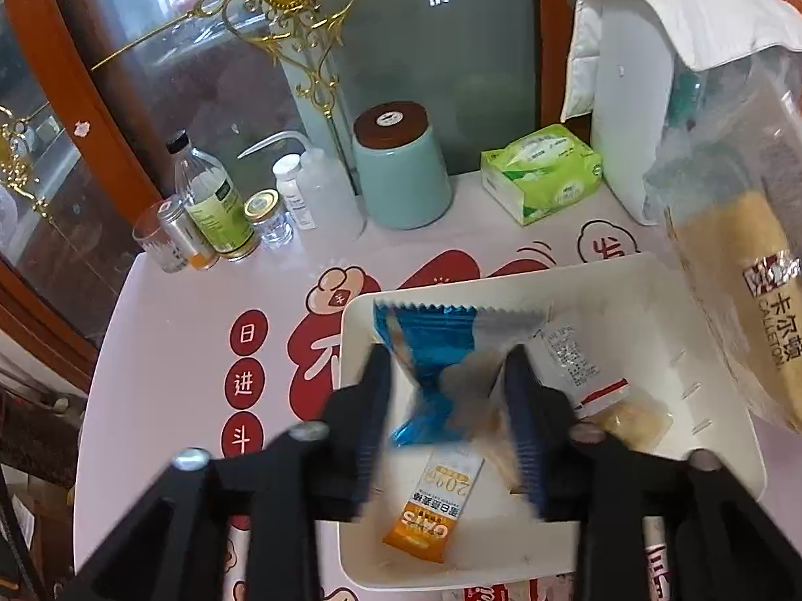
What is the Euclidean distance between the yellow biscuit @ [630, 416] and the orange snack bar @ [436, 509]?
Approx. 177 mm.
Set the gripper width for the teal canister: how wide is it?
Approx. 99 mm.
I need the actual distance from the teal canister @ [401, 168] to the green tissue pack @ [544, 171], not the on-screen one.
Approx. 163 mm.
